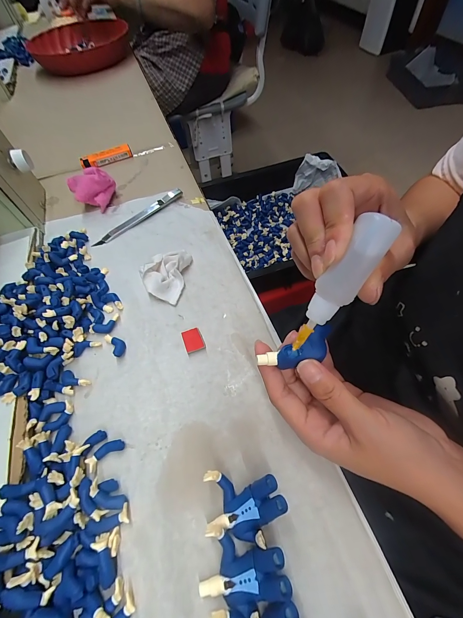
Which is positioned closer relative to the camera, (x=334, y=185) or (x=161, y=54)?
(x=334, y=185)

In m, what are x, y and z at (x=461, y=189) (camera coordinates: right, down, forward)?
(0.232, -0.120, 0.274)

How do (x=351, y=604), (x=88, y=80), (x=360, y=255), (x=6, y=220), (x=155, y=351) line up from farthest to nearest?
(x=88, y=80), (x=6, y=220), (x=155, y=351), (x=351, y=604), (x=360, y=255)

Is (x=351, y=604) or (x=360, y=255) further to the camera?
(x=351, y=604)

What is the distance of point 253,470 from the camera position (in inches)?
8.21

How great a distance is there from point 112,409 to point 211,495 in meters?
0.108

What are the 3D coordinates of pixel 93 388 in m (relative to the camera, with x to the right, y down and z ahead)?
(-0.126, 0.073, 0.249)

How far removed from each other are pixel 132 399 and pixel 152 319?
8.1 cm

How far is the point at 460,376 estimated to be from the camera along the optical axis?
19.3 centimetres

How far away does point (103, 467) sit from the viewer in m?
0.216

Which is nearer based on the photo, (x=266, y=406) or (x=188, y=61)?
(x=266, y=406)

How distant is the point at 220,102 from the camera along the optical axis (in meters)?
1.000

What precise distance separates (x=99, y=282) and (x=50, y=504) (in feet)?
0.675

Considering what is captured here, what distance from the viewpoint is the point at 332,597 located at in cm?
16.8

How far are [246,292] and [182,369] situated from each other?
10.4 cm

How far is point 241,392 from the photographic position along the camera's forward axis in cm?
23.8

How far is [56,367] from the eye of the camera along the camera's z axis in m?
0.249

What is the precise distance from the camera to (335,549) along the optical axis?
7.03 inches

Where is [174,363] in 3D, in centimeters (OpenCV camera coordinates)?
(-5.4, 5.1, 25.5)

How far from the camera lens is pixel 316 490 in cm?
19.7

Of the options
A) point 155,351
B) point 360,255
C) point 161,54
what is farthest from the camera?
point 161,54

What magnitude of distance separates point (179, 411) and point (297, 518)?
116mm

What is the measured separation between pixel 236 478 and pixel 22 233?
0.367 meters
